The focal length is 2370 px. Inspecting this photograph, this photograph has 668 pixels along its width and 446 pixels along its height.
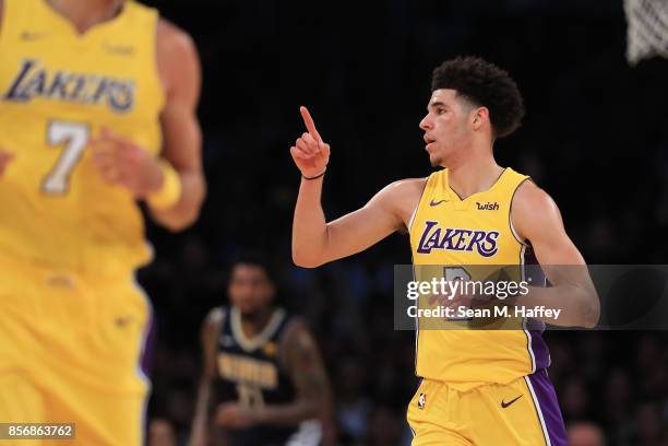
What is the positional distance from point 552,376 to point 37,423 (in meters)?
10.0

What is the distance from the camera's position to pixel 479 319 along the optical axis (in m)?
7.70

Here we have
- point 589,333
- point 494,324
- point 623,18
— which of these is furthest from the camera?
point 623,18

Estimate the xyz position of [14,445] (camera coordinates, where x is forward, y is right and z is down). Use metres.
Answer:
(7.69, -1.03, 0.72)

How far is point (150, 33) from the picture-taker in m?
8.66

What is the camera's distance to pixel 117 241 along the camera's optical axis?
836 cm

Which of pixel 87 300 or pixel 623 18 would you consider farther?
pixel 623 18

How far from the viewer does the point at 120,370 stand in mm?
8391

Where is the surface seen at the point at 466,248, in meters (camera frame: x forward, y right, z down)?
(7.84, 0.44, 0.08)

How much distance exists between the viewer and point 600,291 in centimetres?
1345

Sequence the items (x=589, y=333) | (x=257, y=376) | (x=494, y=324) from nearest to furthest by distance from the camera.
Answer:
(x=494, y=324), (x=257, y=376), (x=589, y=333)

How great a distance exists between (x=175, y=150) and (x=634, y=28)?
2596mm

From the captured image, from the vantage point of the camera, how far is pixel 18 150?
8109 mm

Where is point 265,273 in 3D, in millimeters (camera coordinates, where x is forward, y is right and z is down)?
(14023, -403, 300)

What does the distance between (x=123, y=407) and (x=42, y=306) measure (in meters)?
0.56

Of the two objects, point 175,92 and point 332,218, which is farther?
point 332,218

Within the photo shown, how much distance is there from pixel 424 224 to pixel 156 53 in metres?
1.30

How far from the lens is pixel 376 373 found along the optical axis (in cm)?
1869

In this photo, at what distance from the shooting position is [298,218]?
811cm

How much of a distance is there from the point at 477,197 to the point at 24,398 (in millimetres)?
1666

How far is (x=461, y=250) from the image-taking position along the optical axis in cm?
784

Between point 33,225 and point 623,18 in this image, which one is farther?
point 623,18

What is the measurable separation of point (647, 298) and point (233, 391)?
10.1ft
